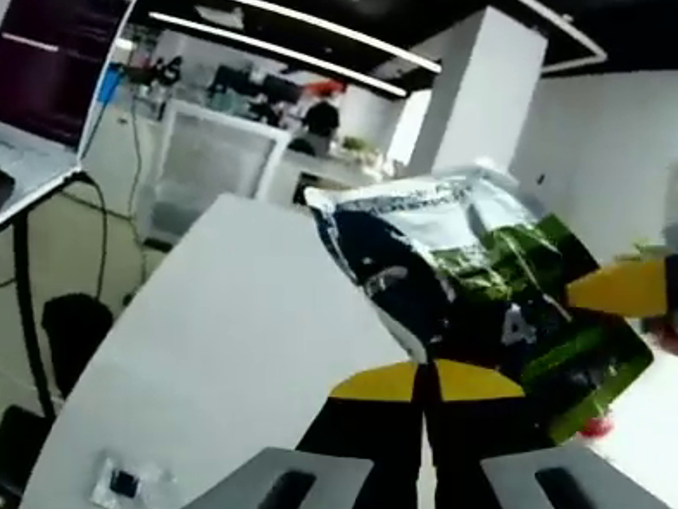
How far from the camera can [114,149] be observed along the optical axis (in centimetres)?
220.9

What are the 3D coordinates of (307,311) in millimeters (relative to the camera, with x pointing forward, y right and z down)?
(581, -51, 91)

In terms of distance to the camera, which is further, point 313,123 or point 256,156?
point 313,123

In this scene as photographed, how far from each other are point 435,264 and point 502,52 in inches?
131.80

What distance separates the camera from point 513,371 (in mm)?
134

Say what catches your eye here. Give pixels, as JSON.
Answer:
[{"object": "laptop", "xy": [23, 68]}]

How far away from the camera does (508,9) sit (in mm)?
2605

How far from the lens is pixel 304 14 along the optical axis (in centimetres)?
420.9

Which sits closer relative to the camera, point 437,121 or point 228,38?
point 437,121

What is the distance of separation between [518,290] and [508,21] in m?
3.493

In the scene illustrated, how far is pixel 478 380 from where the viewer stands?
8.9 centimetres

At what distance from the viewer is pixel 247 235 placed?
2.723ft

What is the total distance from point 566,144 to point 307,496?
3932mm

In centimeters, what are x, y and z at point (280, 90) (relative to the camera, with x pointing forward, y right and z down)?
(468.3, -89.0, -220.7)

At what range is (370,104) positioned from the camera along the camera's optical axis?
5146 mm

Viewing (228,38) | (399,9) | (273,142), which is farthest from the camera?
(228,38)

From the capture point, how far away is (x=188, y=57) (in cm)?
473.5

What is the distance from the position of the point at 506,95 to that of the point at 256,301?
3.077 metres
